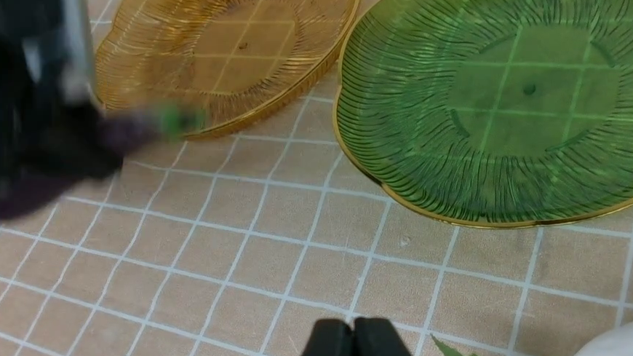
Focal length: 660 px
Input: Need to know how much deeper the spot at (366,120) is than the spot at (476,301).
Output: Around 0.080 m.
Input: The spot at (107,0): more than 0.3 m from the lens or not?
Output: Yes.
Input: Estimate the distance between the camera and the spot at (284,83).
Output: Around 0.515 m.
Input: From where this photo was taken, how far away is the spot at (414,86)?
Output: Around 0.460 m.
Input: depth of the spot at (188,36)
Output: Around 0.596 m.
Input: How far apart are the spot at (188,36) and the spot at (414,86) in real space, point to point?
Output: Around 0.235 m.
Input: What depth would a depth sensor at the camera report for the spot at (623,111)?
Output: Around 0.392 m.
